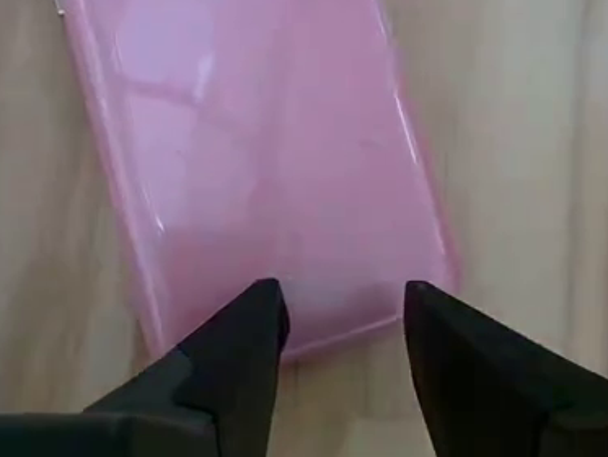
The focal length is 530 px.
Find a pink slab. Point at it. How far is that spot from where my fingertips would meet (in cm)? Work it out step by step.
Where the fingertips would meet: pixel (345, 306), depth ≈ 11.0 cm
Pink slab: pixel (264, 160), depth ≈ 10.9 cm
Forward = object depth − fingertip depth = 10.9 − 11.0 = -0.1 cm
Right of the fingertips ≈ -1.7 cm
Down from the fingertips ≈ -3.0 cm
Straight-line distance = √(forward² + right² + down²) = √((-0.1)² + (-1.7)² + (-3.0)²) = 3.4 cm
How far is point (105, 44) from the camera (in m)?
0.105
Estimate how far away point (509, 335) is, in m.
0.079
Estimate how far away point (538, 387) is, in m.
0.064
